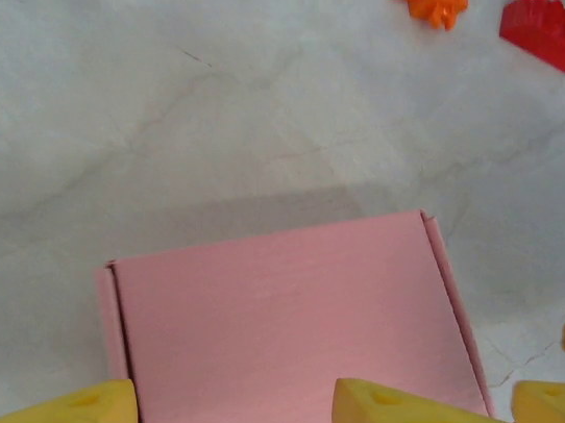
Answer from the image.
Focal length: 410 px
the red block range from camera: 29.0 centimeters
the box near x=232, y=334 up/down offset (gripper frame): Down by 2.5 centimeters
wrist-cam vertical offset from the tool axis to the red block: Up by 9.0 centimeters
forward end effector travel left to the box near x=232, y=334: 5.6 centimeters
